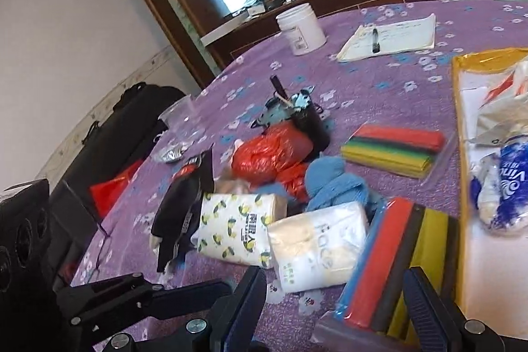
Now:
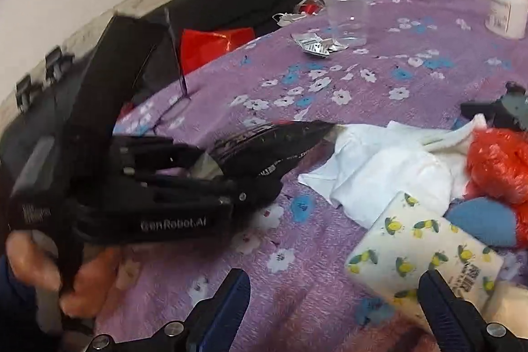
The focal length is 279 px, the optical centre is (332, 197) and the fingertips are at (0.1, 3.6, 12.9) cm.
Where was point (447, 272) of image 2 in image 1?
[238, 228]
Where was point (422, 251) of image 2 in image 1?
[221, 223]
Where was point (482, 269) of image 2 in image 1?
[258, 213]
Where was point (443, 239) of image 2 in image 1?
[229, 208]
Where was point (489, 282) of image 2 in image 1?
[266, 218]
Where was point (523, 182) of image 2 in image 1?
[261, 164]
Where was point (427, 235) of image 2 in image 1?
[221, 212]
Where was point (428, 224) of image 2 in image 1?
[220, 205]
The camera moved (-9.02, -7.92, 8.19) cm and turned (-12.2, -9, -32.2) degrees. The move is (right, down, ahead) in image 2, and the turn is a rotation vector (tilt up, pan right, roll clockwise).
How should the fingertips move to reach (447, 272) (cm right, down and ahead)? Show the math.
In image 1: (238, 228)
Lens distortion: too large to triangulate
Depth ≈ 12.3 cm
Right of the camera ≈ 5.5 cm
Down from the camera ≈ 3.6 cm
From the fingertips = (right, down, depth) - fingertips = (5.5, 3.6, 12.3) - (0.1, 3.6, 12.9) = (5.4, 0.0, -0.6) cm
Between the fingers? no
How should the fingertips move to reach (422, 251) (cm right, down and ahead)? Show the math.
In image 1: (221, 223)
Lens distortion: too large to triangulate
Depth ≈ 12.9 cm
Right of the camera ≈ 4.4 cm
Down from the camera ≈ 2.6 cm
From the fingertips = (right, down, depth) - fingertips = (4.4, 2.6, 12.9) - (0.1, 3.6, 12.9) = (4.3, -1.0, 0.0) cm
Between the fingers? maybe
